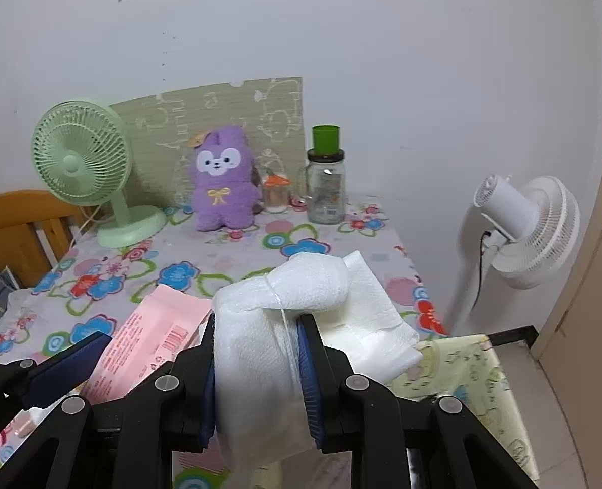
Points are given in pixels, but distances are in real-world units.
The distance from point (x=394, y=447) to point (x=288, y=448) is six centimetres.
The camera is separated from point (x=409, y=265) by fifty centimetres.
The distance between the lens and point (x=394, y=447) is six centimetres.
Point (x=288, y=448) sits ten centimetres from the camera.
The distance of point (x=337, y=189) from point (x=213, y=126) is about thirty-two centimetres.
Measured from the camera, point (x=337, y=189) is fifty-nine centimetres away.
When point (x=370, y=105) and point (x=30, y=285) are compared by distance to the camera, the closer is point (x=370, y=105).
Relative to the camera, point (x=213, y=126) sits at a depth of sixty-five centimetres.
